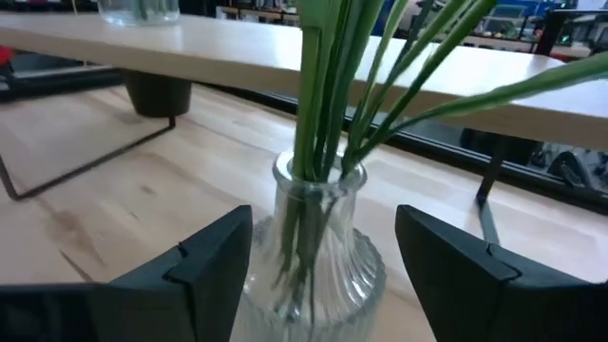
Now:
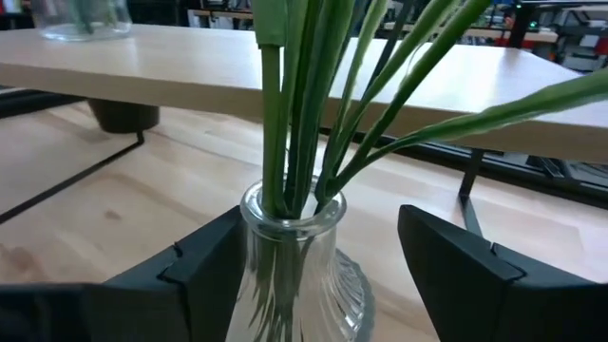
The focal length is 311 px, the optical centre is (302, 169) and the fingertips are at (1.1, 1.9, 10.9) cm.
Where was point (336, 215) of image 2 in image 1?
[358, 182]
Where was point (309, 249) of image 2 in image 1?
[331, 211]
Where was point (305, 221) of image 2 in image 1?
[330, 185]
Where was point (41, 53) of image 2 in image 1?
[103, 34]
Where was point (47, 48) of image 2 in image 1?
[108, 30]
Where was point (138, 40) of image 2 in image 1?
[184, 28]
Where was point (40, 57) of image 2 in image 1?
[102, 37]
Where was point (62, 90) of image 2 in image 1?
[117, 63]
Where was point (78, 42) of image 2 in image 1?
[134, 26]
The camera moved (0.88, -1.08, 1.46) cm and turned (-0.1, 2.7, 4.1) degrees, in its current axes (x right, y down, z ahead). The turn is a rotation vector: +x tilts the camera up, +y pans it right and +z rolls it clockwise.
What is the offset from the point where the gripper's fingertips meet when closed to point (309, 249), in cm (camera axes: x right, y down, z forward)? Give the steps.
Same point in image 1: (331, 211)
Lens distortion: small
Corrected for the turn = (331, 211) rotated by (0.1, -2.7, -4.1) degrees = (319, 209)
Shift in y = 209 - 249 = -40 px
Pixels from centre = 209 - 169 = 40 px
Depth = (focal length × move down - pixels from centre × move ahead) / shift = (311 × (-1.08) - 40 × 1.46) / (-40) = (-335.88 - 58.4) / (-40) = -394.28 / (-40) = 9.9 cm
Right of the camera = (x - centre x) × depth / focal length = (309 - 302) × 9.9 / 311 = 0.2 cm
Down from the camera = (y - centre y) × depth / focal length = (249 - 169) × 9.9 / 311 = 2.5 cm
Offset = (right, down, depth) - fingertips = (0.2, 2.5, 9.9) - (1.1, 1.9, 10.9) = (-0.9, 0.6, -1.0) cm
Between the fingers? yes
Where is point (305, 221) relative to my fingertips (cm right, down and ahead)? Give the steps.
Same point in image 1: (330, 185)
Lens distortion: small
Corrected for the turn = (330, 185) rotated by (0.1, -2.7, -4.1) degrees = (316, 183)
Shift in y = 183 - 221 = -38 px
Pixels from centre = 183 - 169 = 14 px
Depth = (focal length × move down - pixels from centre × move ahead) / shift = (311 × (-1.08) - 14 × 1.46) / (-38) = (-335.88 - 20.44) / (-38) = -356.32 / (-38) = 9.4 cm
Right of the camera = (x - centre x) × depth / focal length = (305 - 302) × 9.4 / 311 = 0.1 cm
Down from the camera = (y - centre y) × depth / focal length = (221 - 169) × 9.4 / 311 = 1.6 cm
Offset = (right, down, depth) - fingertips = (0.1, 1.6, 9.4) - (1.1, 1.9, 10.9) = (-1.0, -0.3, -1.5) cm
Between the fingers? yes
